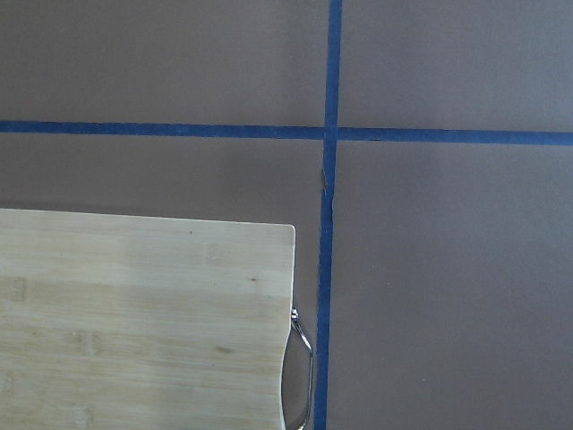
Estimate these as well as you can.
Operator: How far does the camera sit from pixel (x=55, y=315), in mm? A rough figure will do. Number only.
Robot: 331
Operator: What's the distance to pixel (x=306, y=359) from the camera position, in mm? A rough figure will do. Number only.
Robot: 332
Operator: Estimate the camera's range to pixel (x=469, y=41). [mm] A rough figure will do. Number only.
Robot: 331
